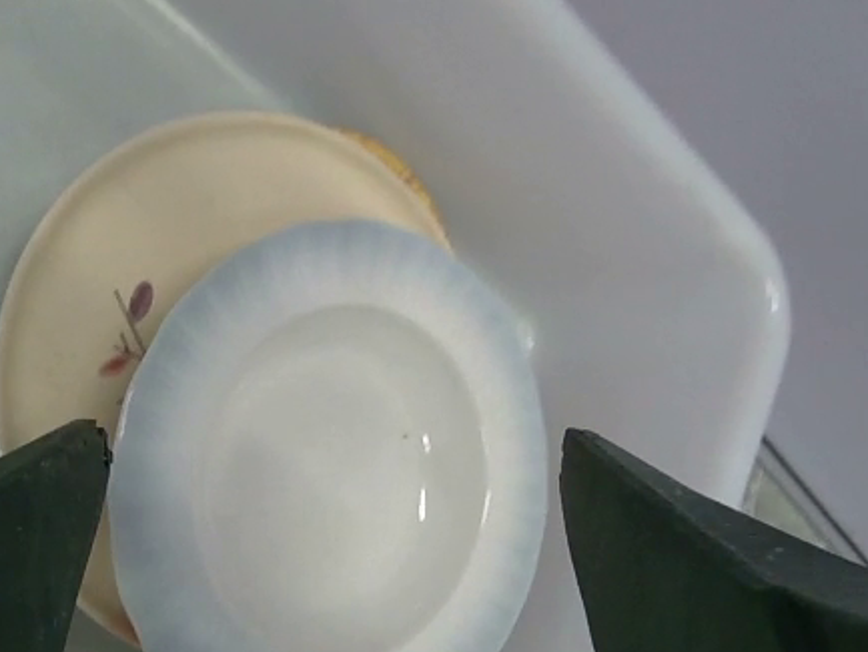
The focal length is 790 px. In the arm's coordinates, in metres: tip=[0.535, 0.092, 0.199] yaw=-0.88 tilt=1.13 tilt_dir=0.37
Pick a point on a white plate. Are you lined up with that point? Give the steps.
White plate: at (329, 488)
Where the gripper would land if it went straight down: (164, 450)
Gap right in the image ≈ 0.075 m
Gap up in the image ≈ -0.011 m
Image right, in the arm's axes = (cos(yaw), sin(yaw)) = (cos(-0.88), sin(-0.88)) = (0.637, -0.771)
Image up, in the arm's axes = (-sin(yaw), cos(yaw)) = (0.771, 0.637)
Move = gap right × image right + gap up × image up = 0.075 × (0.637, -0.771) + (-0.011) × (0.771, 0.637) = (0.039, -0.065) m
New position = tip + move = (0.535, 0.092) + (0.039, -0.065) = (0.574, 0.027) m
Length of the move = √(0.039² + (-0.065)²) = 0.076 m
Lined up (within 0.02 m)? 0.076 ≥ 0.02, so no
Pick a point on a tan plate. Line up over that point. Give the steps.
Tan plate: at (109, 247)
Where the gripper would land if it went straight down: (164, 450)
Gap right in the image ≈ -0.007 m
Gap up in the image ≈ 0.070 m
Image right, in the arm's axes = (cos(yaw), sin(yaw)) = (cos(-0.88), sin(-0.88)) = (0.637, -0.771)
Image up, in the arm's axes = (-sin(yaw), cos(yaw)) = (0.771, 0.637)
Move = gap right × image right + gap up × image up = -0.007 × (0.637, -0.771) + 0.070 × (0.771, 0.637) = (0.050, 0.050) m
New position = tip + move = (0.535, 0.092) + (0.050, 0.050) = (0.585, 0.142) m
Length of the move = √(0.050² + 0.050²) = 0.071 m
Already lined up (within 0.02 m)? 0.071 ≥ 0.02, so no
